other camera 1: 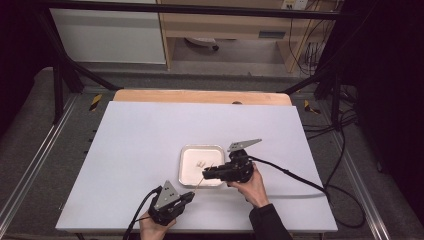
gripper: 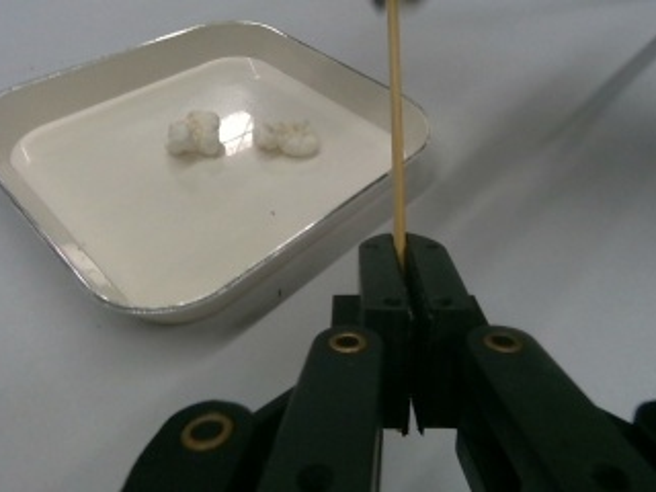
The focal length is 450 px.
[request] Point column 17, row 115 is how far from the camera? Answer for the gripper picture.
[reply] Approx. 20.0 cm
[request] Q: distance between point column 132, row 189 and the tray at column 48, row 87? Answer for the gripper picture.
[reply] Approx. 7.1 cm
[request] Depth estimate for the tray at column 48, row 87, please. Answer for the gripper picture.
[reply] Approx. 20.6 cm
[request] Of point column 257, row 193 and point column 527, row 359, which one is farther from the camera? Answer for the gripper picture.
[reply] Point column 257, row 193
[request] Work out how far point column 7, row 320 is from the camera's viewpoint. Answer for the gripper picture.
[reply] Approx. 14.7 cm
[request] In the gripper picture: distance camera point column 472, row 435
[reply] Approx. 6.7 cm
